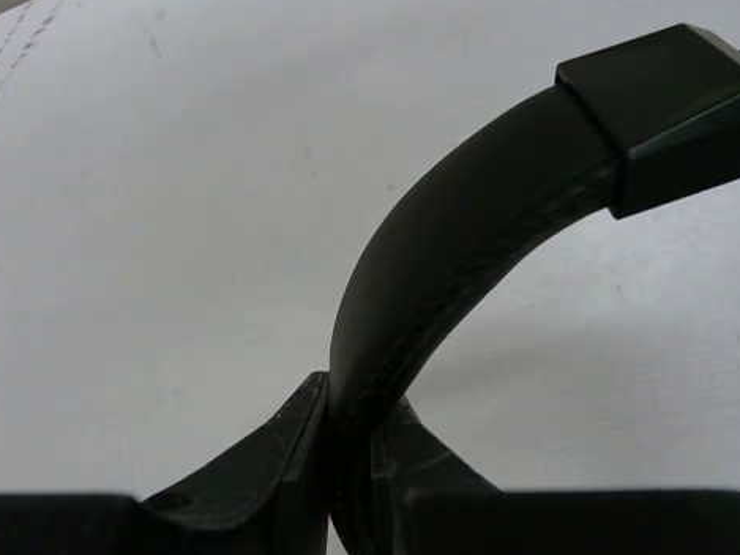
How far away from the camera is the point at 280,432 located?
0.102 metres

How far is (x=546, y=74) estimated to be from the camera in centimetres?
37.5

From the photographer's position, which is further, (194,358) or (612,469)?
(194,358)

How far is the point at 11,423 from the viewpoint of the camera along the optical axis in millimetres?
432

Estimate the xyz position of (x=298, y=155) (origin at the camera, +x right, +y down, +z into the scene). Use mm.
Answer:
(-45, -78, 403)

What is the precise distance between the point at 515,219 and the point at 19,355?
0.444 m

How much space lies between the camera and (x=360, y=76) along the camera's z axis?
0.399 m

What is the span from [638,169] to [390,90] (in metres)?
0.329

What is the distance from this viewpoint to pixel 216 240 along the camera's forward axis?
410 millimetres

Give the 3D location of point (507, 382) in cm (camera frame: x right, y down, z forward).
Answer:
(8.2, 6.3, 36.4)

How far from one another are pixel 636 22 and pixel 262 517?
38.8 centimetres

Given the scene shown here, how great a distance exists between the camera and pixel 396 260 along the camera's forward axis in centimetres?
9.8

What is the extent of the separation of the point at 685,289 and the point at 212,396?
0.298 metres

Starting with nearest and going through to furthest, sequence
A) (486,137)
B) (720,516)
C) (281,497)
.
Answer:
1. (720,516)
2. (281,497)
3. (486,137)

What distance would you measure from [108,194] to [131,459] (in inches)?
7.12

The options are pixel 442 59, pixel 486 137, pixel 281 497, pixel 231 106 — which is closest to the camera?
pixel 281 497

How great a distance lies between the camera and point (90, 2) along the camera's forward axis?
0.443 meters

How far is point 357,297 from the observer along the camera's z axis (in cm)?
10.6

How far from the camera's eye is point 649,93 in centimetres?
8.9

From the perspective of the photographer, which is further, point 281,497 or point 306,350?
point 306,350

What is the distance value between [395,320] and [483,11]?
1.129ft

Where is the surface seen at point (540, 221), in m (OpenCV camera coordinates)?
(0.023, -0.008, 0.085)

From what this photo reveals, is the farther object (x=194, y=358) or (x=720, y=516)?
(x=194, y=358)
